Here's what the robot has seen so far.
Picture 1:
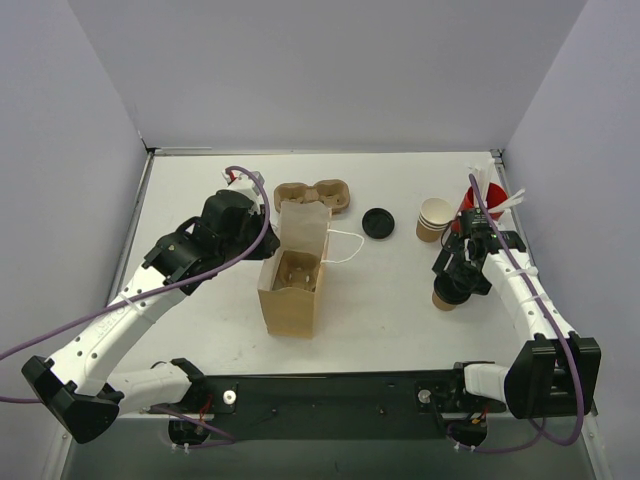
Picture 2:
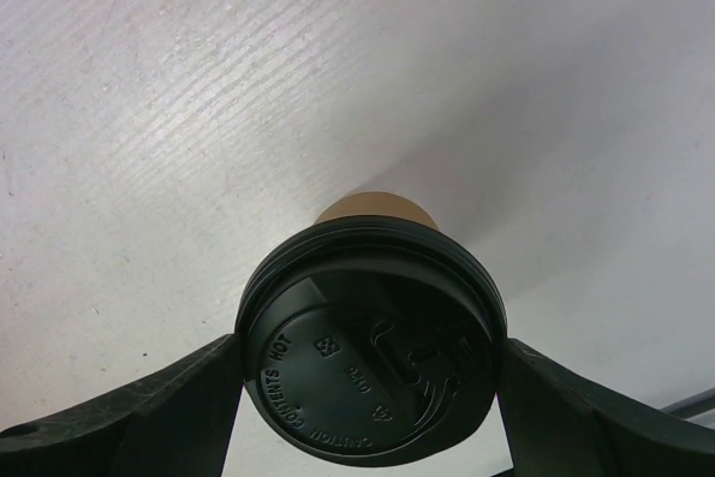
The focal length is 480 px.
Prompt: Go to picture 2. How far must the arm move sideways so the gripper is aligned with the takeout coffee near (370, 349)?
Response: Right: 1 millimetre

